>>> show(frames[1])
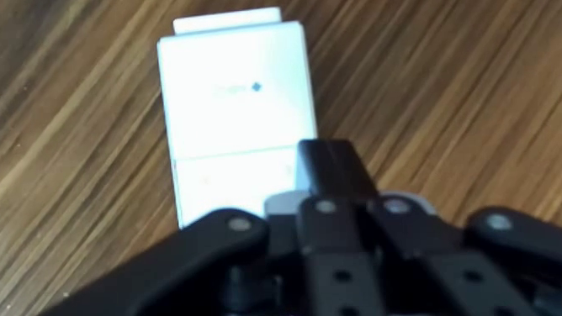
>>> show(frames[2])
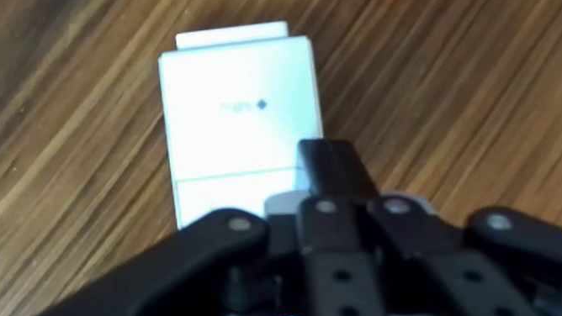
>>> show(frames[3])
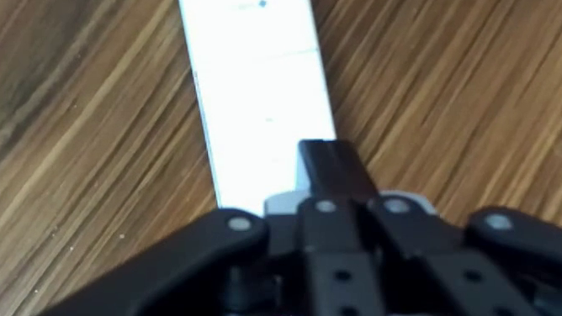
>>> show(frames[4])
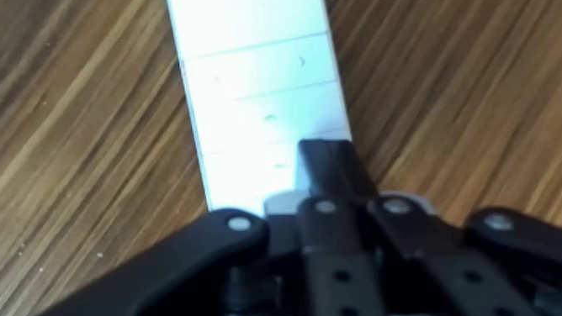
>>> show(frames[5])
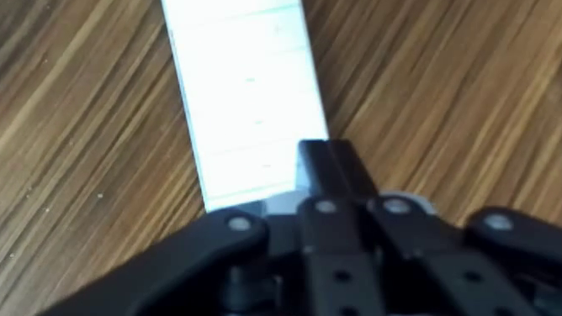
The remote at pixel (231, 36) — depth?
The camera is 19.6 centimetres from the remote at pixel (231, 36).
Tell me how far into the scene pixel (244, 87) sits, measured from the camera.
Depth: 19.8 centimetres.
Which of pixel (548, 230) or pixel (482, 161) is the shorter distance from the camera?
Pixel (548, 230), by the look of it.
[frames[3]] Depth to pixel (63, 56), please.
I'd say 21.6 centimetres.
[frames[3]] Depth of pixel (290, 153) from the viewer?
Looks like 21.2 centimetres.
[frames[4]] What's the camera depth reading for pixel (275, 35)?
Looks like 17.8 centimetres.
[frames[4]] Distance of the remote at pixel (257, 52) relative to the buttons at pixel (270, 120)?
Approximately 2.0 centimetres.
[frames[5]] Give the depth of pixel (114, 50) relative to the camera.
I'd say 20.6 centimetres.
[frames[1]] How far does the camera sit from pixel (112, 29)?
About 19.3 centimetres from the camera.
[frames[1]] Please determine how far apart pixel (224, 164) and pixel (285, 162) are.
~1.8 centimetres
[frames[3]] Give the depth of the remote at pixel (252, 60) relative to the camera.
Estimated at 21.1 centimetres.
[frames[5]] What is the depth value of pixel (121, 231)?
I'd estimate 21.0 centimetres.
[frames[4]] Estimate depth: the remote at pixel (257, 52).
17.8 centimetres from the camera.
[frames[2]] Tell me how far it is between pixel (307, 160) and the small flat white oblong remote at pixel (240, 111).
Close to 3.3 centimetres.
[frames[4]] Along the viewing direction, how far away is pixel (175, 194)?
Close to 18.9 centimetres.
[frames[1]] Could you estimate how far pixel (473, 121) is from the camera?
Maybe 20.9 centimetres.
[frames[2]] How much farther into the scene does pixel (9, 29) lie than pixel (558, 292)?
Roughly 6.5 centimetres farther from the camera.
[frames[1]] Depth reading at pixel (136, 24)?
About 19.4 centimetres from the camera.
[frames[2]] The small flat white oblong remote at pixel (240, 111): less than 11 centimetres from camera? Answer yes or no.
no
